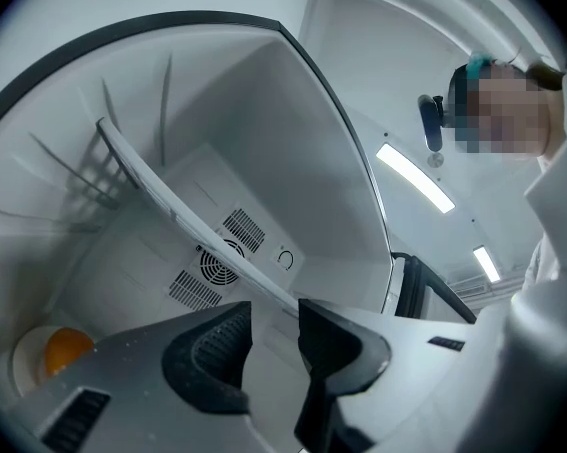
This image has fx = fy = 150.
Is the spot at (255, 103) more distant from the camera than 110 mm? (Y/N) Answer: Y
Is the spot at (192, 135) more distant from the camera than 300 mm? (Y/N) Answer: N
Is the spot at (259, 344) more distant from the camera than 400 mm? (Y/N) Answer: N
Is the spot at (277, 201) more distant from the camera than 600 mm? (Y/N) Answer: N
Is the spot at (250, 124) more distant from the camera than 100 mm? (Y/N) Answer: Y
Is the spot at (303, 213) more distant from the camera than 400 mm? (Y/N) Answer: N
